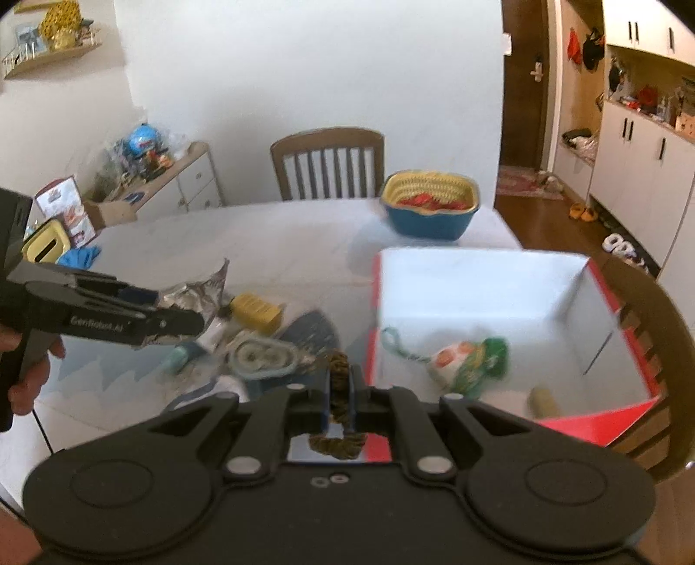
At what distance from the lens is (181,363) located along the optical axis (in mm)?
396

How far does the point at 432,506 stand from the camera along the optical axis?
0.150 feet

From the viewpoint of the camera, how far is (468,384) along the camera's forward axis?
288mm

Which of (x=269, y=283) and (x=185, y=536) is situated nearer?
(x=185, y=536)

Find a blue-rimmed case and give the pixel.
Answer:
(263, 359)

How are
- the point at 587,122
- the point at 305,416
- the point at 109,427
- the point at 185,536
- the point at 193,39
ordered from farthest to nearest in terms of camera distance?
the point at 587,122
the point at 193,39
the point at 109,427
the point at 305,416
the point at 185,536

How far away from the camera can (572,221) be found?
6.029 feet

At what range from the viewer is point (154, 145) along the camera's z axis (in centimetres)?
106.1

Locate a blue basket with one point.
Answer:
(430, 204)

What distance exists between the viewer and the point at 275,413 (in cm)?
7.7

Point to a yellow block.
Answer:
(256, 311)

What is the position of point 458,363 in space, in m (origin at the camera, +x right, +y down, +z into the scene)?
(0.117, 0.066, 0.303)

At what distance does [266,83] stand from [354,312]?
42.12 inches

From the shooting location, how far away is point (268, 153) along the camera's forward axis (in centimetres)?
122.3

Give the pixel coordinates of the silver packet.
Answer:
(200,291)

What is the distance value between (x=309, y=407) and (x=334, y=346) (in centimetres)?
30.0

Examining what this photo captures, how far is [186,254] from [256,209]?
0.190m

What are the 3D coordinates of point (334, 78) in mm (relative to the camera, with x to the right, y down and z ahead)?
(-23, -811, 1006)

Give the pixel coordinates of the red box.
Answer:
(604, 422)

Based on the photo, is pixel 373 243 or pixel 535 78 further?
pixel 535 78

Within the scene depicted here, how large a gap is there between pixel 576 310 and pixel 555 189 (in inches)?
97.08

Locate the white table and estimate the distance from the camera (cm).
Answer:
(261,235), 60.4 cm

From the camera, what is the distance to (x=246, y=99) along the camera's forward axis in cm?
106.7
